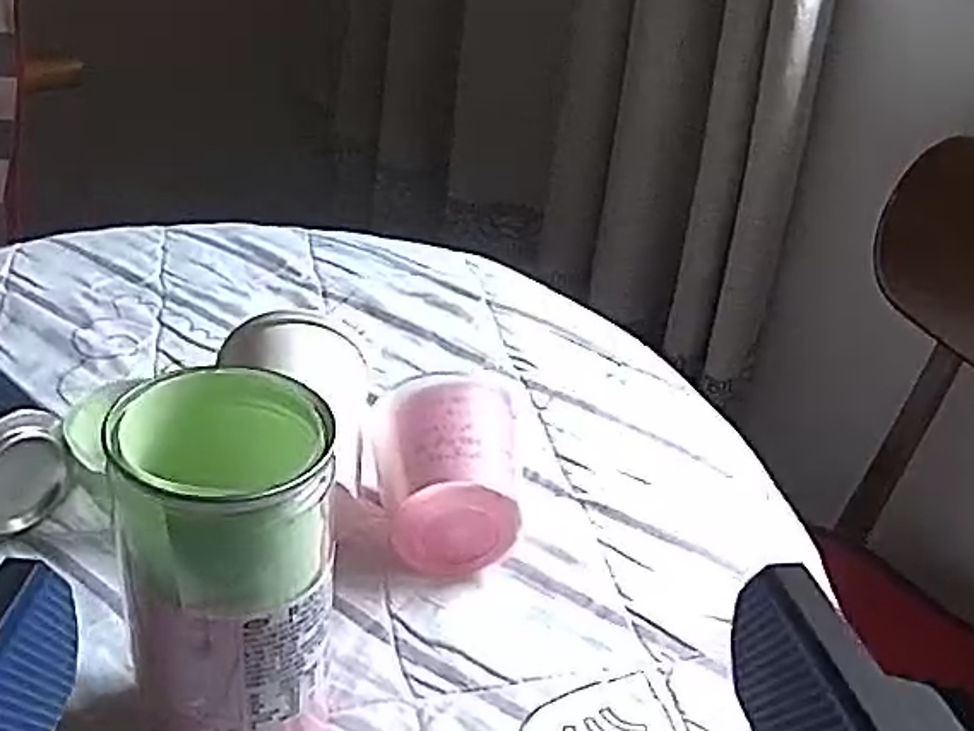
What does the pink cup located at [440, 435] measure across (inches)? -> 2.2
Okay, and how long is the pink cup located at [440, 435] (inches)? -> 3.4
